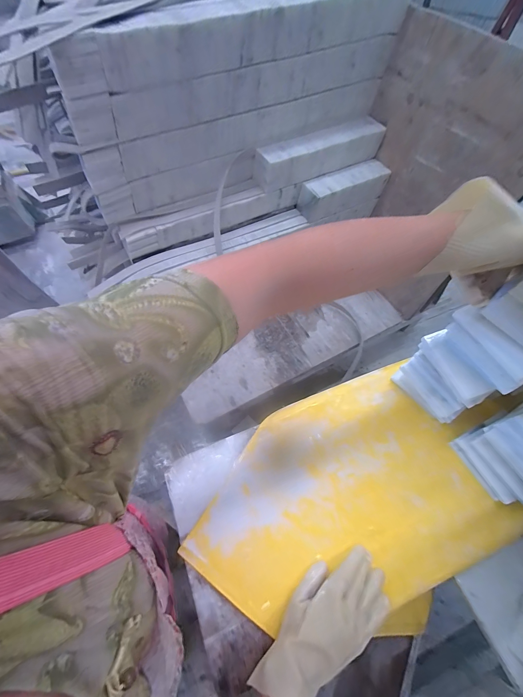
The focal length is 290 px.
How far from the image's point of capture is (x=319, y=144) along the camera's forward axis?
1014 millimetres

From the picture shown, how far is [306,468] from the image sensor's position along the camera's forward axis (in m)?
0.486

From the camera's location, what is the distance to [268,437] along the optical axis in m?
0.514

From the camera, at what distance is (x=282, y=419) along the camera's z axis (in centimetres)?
53.4

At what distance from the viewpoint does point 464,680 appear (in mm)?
780

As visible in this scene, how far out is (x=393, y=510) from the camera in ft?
1.497

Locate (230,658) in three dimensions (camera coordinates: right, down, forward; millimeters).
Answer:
(-41, 411, 383)

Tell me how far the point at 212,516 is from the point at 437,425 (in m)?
0.415

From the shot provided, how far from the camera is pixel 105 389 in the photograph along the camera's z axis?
150mm

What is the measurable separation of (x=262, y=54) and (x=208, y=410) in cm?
110.8

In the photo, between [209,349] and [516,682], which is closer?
[209,349]

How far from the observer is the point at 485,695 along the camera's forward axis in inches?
34.09

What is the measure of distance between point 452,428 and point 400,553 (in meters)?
0.231

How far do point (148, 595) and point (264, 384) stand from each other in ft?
3.028

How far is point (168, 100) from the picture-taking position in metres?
0.788

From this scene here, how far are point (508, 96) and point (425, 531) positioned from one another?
42.20 inches

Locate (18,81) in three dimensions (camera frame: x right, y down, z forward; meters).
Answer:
(-0.658, -0.724, 0.784)

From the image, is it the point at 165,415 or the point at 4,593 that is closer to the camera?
the point at 4,593

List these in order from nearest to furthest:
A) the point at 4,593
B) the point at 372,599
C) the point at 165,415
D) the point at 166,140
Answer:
the point at 4,593, the point at 372,599, the point at 166,140, the point at 165,415

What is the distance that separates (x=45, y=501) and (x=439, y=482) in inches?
20.99

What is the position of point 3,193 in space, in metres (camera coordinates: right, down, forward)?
(-1.387, -0.836, 1.558)

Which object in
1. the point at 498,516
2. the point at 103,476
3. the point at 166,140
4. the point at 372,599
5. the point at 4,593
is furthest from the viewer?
the point at 166,140
